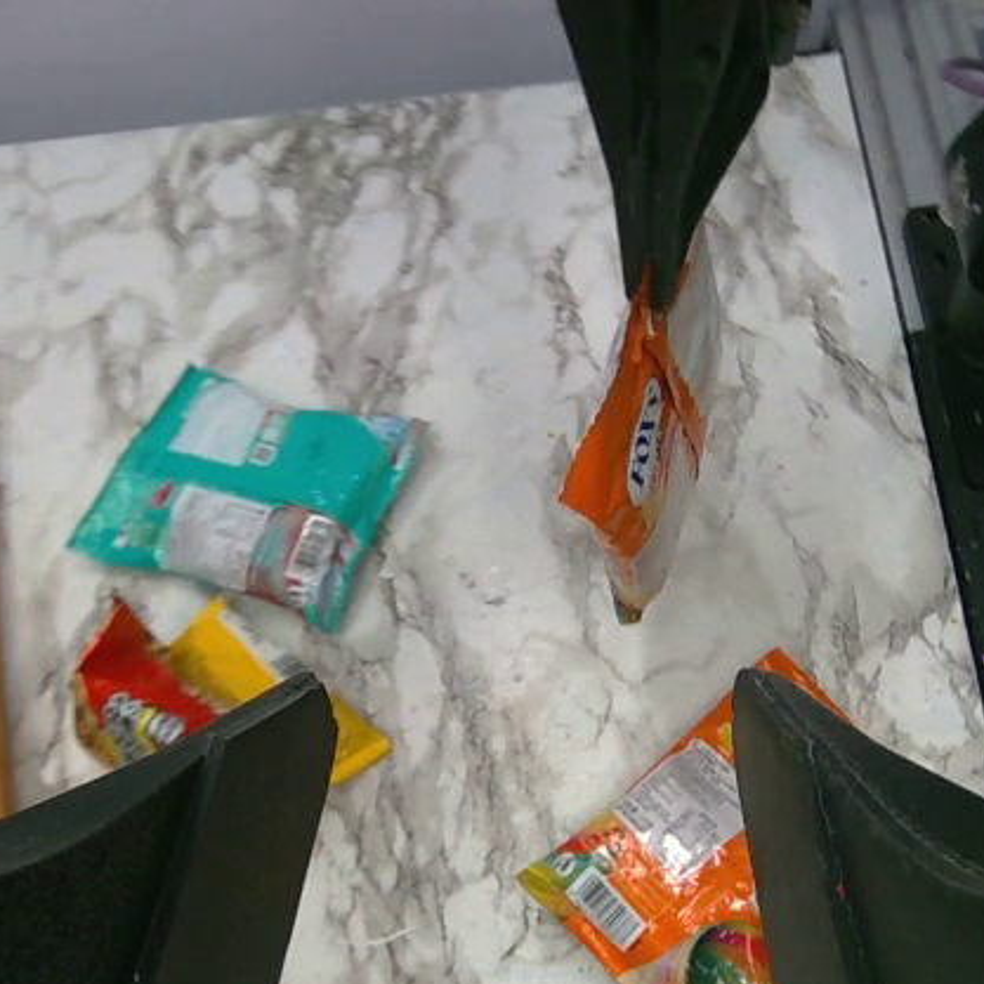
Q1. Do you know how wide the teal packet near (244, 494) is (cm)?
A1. 11.2 centimeters

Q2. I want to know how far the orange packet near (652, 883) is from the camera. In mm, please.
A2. 406 millimeters

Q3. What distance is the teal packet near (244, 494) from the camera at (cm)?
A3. 50.8 centimeters

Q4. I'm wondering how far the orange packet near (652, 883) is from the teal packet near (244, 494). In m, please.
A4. 0.299 meters

